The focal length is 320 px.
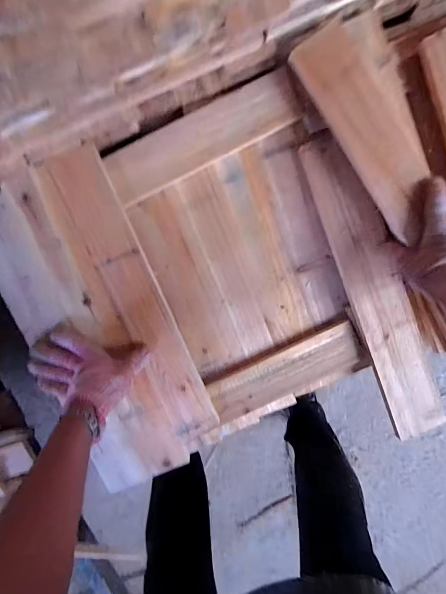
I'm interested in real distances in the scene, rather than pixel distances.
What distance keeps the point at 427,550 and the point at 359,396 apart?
63.4 centimetres

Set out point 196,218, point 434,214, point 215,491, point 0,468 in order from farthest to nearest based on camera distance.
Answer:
1. point 215,491
2. point 0,468
3. point 196,218
4. point 434,214

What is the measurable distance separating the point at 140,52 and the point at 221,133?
16.4 cm

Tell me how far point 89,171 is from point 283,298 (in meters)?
0.357

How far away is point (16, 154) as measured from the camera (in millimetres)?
434

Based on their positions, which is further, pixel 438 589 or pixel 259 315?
pixel 438 589

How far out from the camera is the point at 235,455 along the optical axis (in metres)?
1.043

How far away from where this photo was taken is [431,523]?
1.098 metres

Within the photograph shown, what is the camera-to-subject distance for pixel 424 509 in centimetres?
108.8

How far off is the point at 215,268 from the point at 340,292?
214 millimetres

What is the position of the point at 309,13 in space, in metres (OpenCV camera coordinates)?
(0.112, -0.365, 0.415)

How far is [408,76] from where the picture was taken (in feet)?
1.589

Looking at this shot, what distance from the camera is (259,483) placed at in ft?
3.422

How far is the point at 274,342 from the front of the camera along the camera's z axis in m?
0.549

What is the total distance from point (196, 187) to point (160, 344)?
25.4 centimetres

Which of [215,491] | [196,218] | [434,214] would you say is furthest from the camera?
[215,491]

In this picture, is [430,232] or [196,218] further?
[196,218]

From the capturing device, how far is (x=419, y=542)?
1112mm

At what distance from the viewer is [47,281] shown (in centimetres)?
49.8

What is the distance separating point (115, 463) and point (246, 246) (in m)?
0.432

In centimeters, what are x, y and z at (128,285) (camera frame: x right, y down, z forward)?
(-14.6, -1.8, 49.6)

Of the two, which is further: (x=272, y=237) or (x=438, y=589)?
(x=438, y=589)

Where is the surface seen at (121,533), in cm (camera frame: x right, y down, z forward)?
(-34.4, 80.1, 109.3)
